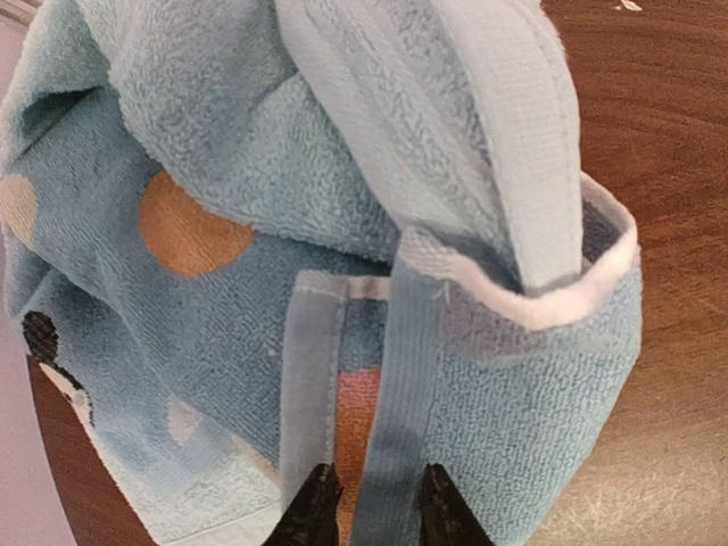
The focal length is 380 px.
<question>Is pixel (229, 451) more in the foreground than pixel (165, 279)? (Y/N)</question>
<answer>N.</answer>
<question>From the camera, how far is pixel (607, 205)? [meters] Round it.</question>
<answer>0.09 metres.</answer>
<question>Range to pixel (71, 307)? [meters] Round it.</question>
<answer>0.12 metres.</answer>
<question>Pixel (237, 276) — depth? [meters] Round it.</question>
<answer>0.10 metres.</answer>
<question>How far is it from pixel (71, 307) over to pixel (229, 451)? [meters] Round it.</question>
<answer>0.09 metres.</answer>
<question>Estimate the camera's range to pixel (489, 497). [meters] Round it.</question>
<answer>0.08 metres.</answer>
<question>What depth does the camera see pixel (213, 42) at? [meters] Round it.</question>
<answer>0.08 metres.</answer>
